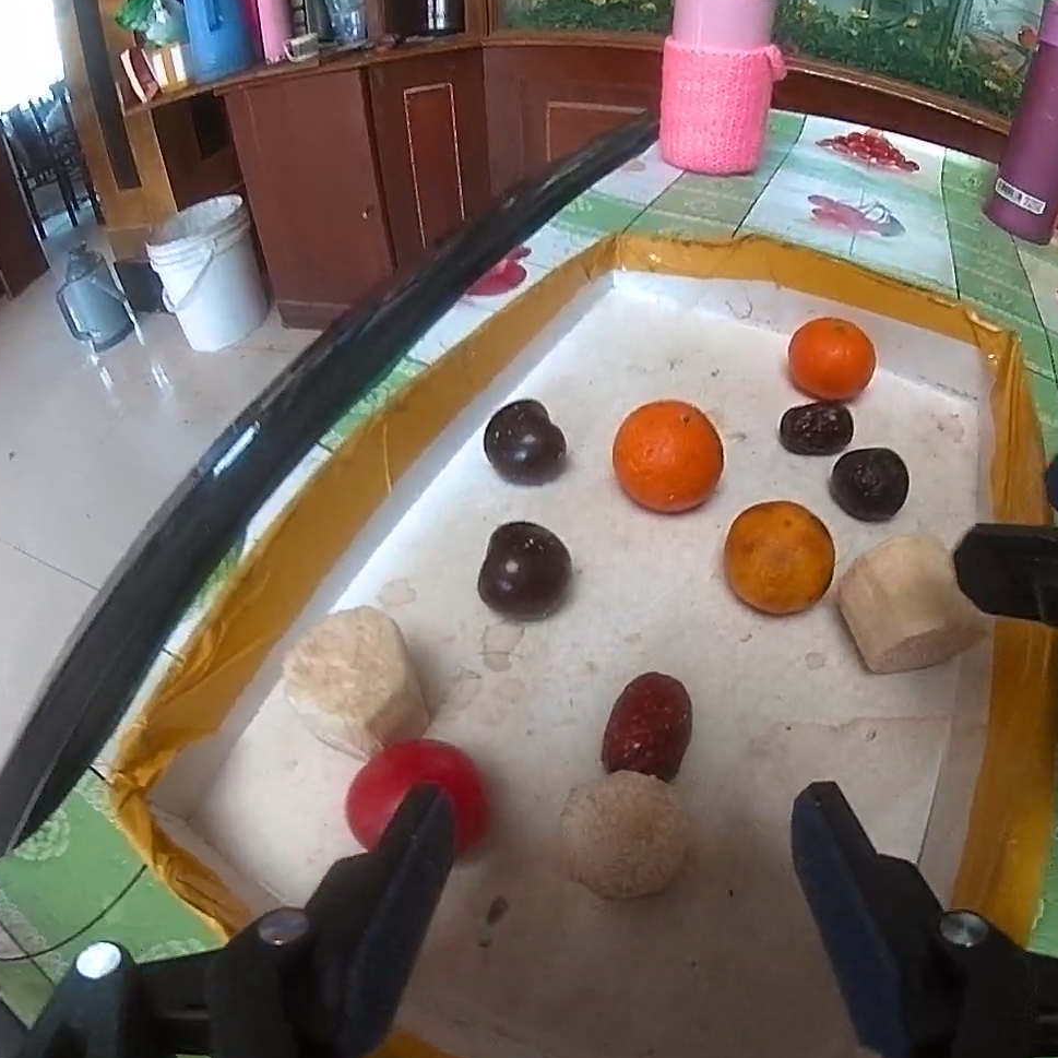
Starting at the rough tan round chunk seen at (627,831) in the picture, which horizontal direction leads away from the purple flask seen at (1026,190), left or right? left
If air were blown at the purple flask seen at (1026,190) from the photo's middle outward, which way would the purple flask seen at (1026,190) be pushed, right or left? right
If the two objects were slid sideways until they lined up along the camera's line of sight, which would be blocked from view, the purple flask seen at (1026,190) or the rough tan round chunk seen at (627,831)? the purple flask
